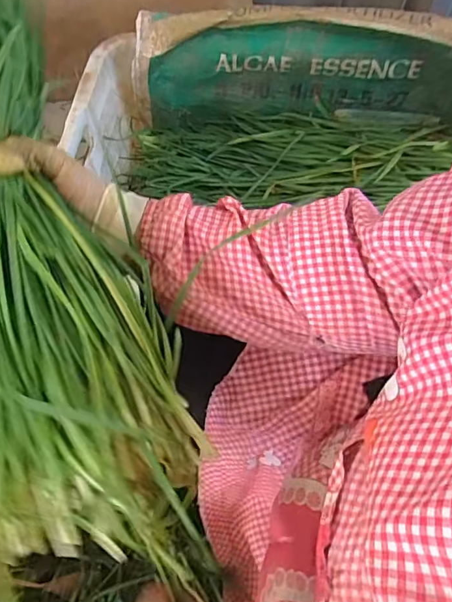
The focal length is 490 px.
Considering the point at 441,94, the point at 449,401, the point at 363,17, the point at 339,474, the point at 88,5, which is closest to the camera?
the point at 449,401

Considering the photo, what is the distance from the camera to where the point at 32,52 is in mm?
348

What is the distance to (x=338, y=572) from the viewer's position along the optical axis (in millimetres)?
271

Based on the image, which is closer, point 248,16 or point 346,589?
point 346,589

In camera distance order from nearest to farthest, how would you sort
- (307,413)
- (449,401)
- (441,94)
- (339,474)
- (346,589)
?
(449,401)
(346,589)
(339,474)
(307,413)
(441,94)

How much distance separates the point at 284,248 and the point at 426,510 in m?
0.19

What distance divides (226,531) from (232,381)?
0.721 feet

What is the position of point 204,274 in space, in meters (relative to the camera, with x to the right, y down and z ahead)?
(-0.017, -0.020, 0.362)

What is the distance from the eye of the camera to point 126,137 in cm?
85.3

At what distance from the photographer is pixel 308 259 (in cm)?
33.2

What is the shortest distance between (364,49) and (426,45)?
0.273 feet

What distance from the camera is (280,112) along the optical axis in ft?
2.76

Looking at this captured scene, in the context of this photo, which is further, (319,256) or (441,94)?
(441,94)

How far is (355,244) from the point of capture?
1.083 feet

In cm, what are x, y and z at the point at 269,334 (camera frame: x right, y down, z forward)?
(3.1, 2.3, 36.1)

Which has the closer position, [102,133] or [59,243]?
[59,243]

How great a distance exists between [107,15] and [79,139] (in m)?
0.59

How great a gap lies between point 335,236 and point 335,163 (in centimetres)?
50.1

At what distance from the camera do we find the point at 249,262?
13.59 inches

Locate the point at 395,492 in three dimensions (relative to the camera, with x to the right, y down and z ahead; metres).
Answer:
(0.070, 0.080, 0.215)

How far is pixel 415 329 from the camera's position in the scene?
0.860 ft

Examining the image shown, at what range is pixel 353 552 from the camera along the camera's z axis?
10.56 inches

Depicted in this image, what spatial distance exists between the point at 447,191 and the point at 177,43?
57.7 centimetres
